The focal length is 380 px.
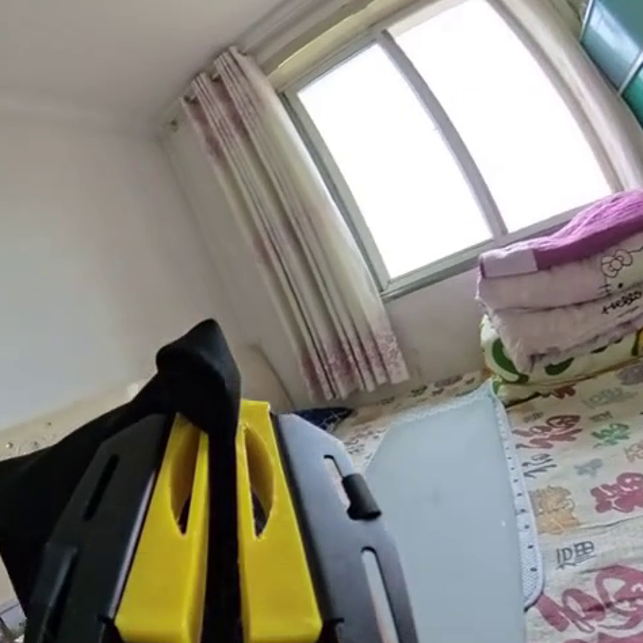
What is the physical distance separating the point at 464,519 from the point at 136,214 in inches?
99.89

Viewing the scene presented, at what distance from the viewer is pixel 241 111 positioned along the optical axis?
8.365ft

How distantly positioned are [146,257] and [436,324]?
183.1cm

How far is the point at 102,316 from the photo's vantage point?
6.097ft

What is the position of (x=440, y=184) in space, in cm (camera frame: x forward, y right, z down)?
(244.4, 78.5, -88.8)

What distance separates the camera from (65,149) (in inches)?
82.55

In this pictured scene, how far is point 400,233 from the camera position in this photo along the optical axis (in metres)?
2.583

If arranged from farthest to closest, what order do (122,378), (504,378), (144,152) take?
(144,152) → (122,378) → (504,378)

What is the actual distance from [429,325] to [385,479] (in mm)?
1259

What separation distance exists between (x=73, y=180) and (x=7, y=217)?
585mm

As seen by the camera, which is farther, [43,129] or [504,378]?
[43,129]

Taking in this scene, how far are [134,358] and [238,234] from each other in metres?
1.229

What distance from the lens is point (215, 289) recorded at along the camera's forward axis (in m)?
2.746

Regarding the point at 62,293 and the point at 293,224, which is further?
the point at 293,224

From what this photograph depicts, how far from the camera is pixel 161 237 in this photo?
2502 mm

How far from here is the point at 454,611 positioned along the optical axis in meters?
0.523

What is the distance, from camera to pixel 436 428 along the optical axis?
60.52 inches

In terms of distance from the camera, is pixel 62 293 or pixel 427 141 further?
pixel 427 141

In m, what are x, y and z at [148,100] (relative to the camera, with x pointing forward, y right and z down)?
(2.651, -1.233, -1.832)

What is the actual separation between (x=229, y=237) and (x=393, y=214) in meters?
1.158

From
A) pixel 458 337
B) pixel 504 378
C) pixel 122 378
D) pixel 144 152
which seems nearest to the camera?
pixel 504 378

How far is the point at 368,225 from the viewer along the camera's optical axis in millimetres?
2664

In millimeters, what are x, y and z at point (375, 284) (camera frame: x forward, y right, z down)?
(2539, 353, -241)
